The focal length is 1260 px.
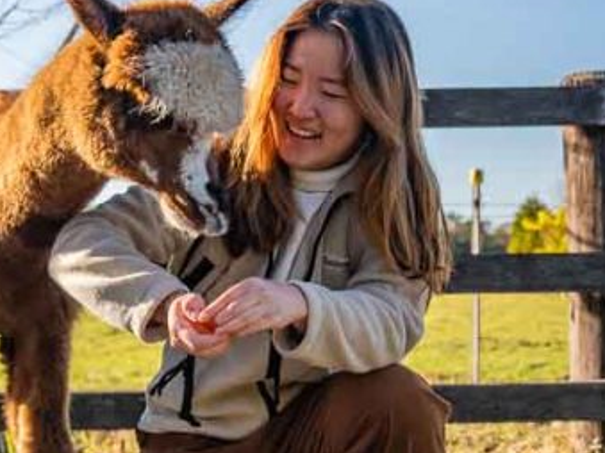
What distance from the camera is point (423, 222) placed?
3.17 m

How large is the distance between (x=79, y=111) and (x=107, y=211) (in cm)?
28

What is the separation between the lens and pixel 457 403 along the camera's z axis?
6.06m

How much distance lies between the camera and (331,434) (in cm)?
311

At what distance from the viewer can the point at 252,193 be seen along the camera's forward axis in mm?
3177

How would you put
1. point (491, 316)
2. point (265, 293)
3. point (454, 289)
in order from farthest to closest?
1. point (491, 316)
2. point (454, 289)
3. point (265, 293)

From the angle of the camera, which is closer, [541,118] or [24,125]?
[24,125]

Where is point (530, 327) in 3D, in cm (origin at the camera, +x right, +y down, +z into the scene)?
(256, 114, 1457)

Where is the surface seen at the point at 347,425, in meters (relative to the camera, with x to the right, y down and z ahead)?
(0.11, 0.48, 3.08)

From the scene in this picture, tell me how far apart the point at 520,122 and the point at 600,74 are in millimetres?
520

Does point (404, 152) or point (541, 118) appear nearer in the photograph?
point (404, 152)

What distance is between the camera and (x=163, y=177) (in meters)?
2.85

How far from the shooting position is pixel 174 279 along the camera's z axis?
2978 mm

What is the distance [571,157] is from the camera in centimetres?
655

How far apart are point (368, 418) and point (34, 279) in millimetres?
958

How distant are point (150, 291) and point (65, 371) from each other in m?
0.61

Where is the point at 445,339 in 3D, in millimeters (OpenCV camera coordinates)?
(1551, 1243, 14077)

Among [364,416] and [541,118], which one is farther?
[541,118]

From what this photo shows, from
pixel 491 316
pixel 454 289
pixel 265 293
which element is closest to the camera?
pixel 265 293

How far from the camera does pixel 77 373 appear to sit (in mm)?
12289

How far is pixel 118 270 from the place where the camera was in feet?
9.74

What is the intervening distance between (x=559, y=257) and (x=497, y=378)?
14.2 feet

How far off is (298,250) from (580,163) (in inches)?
142
